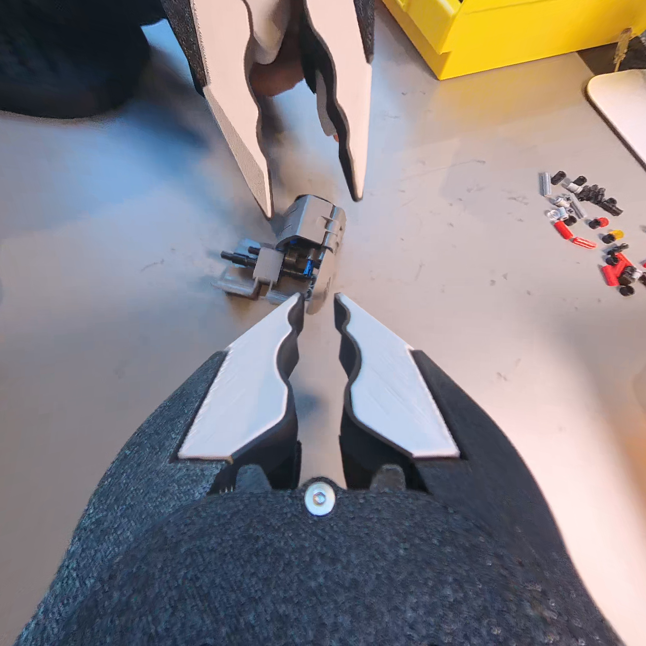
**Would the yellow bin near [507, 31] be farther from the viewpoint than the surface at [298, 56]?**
yes

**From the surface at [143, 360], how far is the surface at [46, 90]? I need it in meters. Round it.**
approximately 0.22 meters

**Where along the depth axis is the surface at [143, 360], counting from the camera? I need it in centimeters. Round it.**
approximately 16 centimeters

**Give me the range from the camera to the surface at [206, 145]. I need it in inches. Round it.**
approximately 9 inches

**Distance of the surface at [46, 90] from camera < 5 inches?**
no

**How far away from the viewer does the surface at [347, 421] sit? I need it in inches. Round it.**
approximately 3 inches

